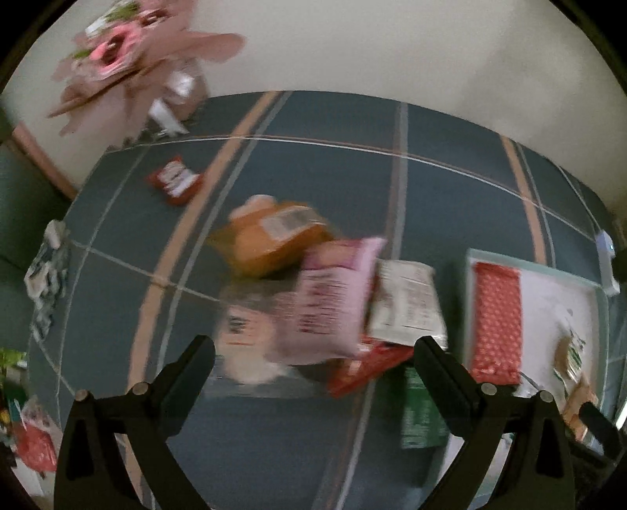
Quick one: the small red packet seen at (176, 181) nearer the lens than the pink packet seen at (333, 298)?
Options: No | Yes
No
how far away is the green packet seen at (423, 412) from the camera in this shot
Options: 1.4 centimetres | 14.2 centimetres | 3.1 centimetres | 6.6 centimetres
14.2 centimetres
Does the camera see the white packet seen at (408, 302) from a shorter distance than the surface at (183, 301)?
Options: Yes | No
Yes
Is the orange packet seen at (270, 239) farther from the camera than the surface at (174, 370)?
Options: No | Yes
Yes
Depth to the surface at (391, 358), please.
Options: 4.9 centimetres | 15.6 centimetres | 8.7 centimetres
15.6 centimetres
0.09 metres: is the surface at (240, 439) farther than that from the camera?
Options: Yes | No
Yes
